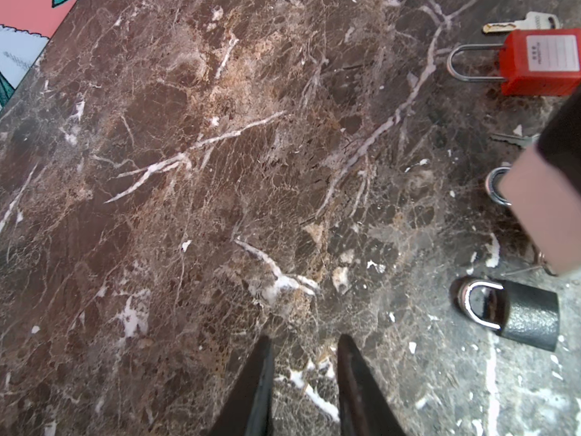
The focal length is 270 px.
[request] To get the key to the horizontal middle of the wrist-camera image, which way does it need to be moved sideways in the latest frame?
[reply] left
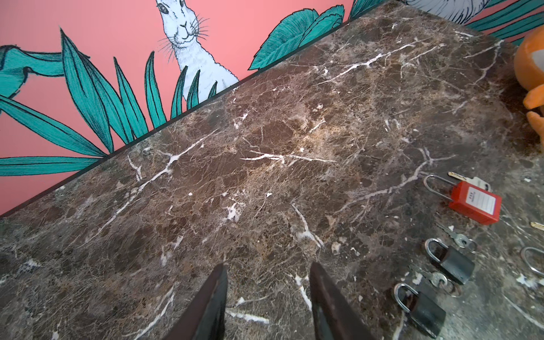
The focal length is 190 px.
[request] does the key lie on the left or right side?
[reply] right
